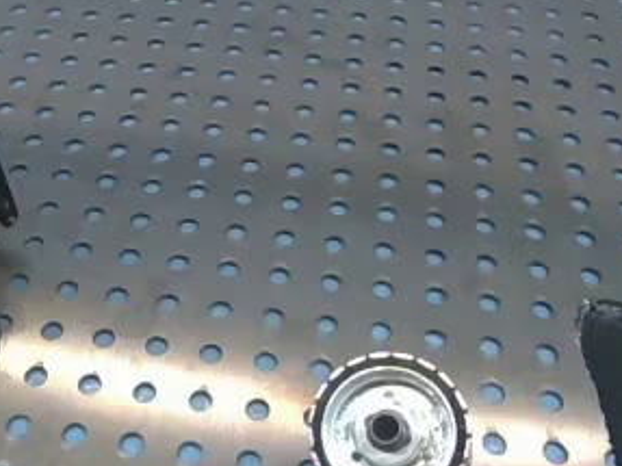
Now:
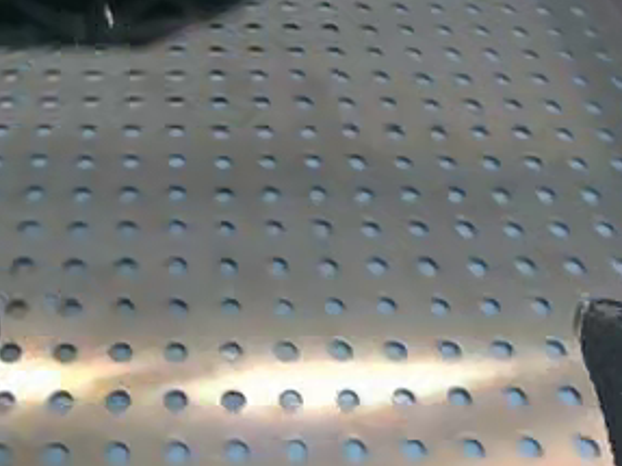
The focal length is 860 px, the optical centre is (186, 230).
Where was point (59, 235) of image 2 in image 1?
[255, 277]
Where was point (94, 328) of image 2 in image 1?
[284, 384]
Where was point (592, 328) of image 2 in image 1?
on the gripper
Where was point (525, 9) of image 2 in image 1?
out of view
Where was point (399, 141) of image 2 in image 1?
out of view
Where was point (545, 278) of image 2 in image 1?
out of view
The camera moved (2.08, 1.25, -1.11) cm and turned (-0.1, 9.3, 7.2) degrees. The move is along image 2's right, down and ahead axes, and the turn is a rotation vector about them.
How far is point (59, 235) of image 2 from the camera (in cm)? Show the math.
Match in image 1: (255, 277)
Lens distortion: small
With the camera's turn undone = (255, 277) rotated by (0.1, -9.3, -7.2) degrees = (121, 275)
Disparity in x = 121 - 59 = 62 px
Pixels from centre = 121 - 186 = -65 px
Depth = (focal length * move right - pixels from centre * move ahead) / disparity = (860 * 2.08 - (-65) * (-1.11)) / 62 = (1788.8 - 72.15) / 62 = 1716.65 / 62 = 27.7 cm
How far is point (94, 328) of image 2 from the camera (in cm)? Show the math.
Match in image 1: (284, 384)
Lens distortion: small
With the camera's turn undone = (284, 384) rotated by (0.1, -9.3, -7.2) degrees = (163, 377)
Disparity in x = 163 - 94 = 69 px
Pixels from centre = 163 - 186 = -23 px
Depth = (focal length * move right - pixels from centre * move ahead) / disparity = (860 * 2.08 - (-23) * (-1.11)) / 69 = (1788.8 - 25.53) / 69 = 1763.27 / 69 = 25.6 cm
